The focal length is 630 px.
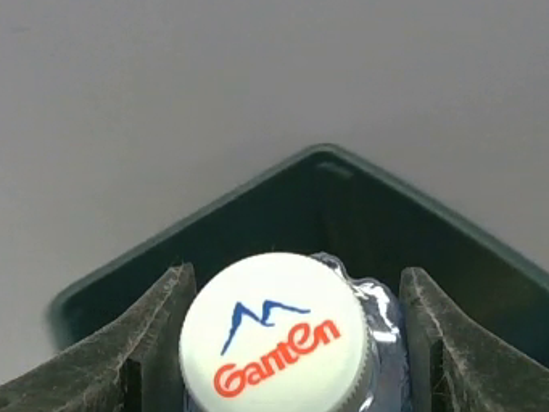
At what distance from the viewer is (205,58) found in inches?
20.70

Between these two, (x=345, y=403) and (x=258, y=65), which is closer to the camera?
(x=345, y=403)

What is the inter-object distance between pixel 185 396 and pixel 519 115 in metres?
0.520

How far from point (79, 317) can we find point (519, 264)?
1.045ft

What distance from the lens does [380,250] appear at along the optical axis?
0.542 meters

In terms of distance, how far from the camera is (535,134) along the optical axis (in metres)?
0.571

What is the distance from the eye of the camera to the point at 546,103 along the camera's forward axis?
1.809ft

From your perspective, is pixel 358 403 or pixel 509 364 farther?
pixel 358 403

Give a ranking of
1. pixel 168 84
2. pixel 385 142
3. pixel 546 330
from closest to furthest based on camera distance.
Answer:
pixel 546 330 → pixel 168 84 → pixel 385 142

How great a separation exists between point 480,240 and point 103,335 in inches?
13.91

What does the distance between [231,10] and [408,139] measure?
198 millimetres

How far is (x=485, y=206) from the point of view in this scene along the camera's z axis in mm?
627

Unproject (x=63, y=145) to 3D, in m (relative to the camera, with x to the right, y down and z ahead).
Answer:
(-0.187, -0.054, 0.579)

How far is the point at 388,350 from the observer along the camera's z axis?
0.127 m

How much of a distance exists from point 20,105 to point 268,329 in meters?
0.505

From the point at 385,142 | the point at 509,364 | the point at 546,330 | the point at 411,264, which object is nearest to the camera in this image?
the point at 509,364

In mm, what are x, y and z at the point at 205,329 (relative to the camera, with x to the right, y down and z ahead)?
(-12, 21, 111)

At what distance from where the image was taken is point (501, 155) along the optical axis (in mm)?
586

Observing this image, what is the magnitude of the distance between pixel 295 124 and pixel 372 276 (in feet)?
0.508

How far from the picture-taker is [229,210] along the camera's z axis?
0.527 metres

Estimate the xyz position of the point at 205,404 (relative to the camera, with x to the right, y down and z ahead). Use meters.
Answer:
(-0.011, 0.033, 0.105)

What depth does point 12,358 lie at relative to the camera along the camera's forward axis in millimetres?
762

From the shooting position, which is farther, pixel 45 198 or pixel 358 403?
pixel 45 198
